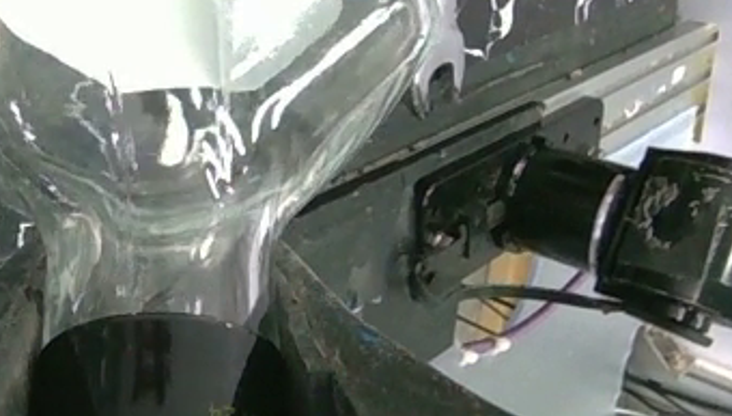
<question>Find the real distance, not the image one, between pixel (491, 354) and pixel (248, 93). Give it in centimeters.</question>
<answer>52.7 cm</answer>
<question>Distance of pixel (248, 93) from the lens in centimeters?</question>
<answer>11.2 cm</answer>
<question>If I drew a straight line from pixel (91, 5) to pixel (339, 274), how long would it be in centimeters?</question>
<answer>36.0 cm</answer>
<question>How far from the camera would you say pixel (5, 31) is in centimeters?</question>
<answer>10.5 cm</answer>
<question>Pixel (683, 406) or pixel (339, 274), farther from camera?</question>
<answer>pixel (683, 406)</answer>
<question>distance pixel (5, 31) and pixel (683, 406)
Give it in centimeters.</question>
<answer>83.1 cm</answer>
